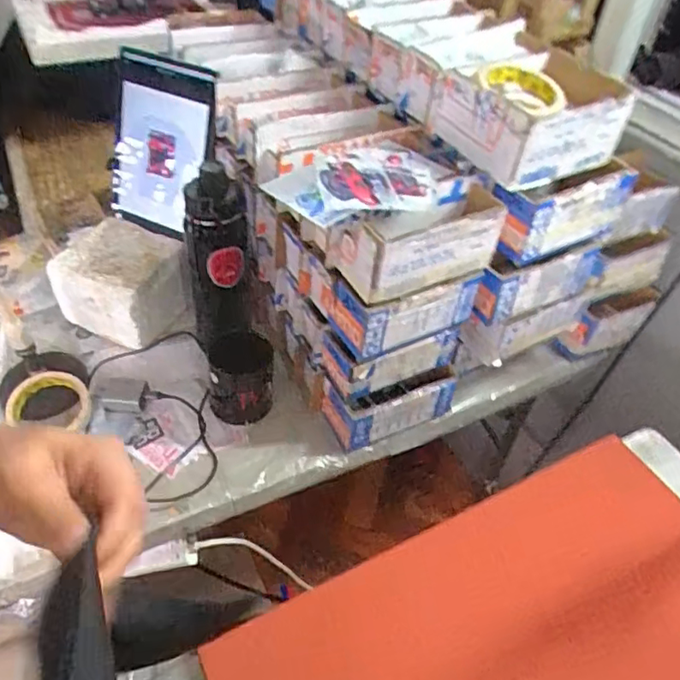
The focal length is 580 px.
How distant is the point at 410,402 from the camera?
28.01 inches

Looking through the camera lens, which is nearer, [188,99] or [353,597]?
[353,597]

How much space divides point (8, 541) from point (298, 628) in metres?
0.36

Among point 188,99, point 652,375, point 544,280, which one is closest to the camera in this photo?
point 544,280

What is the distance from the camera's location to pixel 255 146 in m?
0.70

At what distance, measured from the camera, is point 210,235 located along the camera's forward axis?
0.72m

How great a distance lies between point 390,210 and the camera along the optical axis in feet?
1.82

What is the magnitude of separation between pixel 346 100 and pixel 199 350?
40.0 cm

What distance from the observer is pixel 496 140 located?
56.5cm

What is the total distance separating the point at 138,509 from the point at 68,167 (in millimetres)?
1333

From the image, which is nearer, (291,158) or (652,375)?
(291,158)

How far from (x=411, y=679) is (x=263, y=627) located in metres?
0.12

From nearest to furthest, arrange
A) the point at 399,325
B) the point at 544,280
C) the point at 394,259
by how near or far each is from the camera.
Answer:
the point at 394,259, the point at 399,325, the point at 544,280

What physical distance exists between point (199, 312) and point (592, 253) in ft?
1.78

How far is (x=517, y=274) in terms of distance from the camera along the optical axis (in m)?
0.65

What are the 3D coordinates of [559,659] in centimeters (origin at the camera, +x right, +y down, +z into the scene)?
(17.7, 25.7, 46.6)

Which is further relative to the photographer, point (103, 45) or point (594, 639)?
point (103, 45)

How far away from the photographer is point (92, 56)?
4.307 ft

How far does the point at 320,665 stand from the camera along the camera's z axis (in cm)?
44.9

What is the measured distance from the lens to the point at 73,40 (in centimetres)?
134.3

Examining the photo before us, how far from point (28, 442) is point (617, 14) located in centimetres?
93.4

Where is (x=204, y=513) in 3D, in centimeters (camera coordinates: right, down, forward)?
(-16.2, 20.7, 69.1)

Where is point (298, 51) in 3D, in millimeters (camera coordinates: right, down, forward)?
(-58, -402, 809)
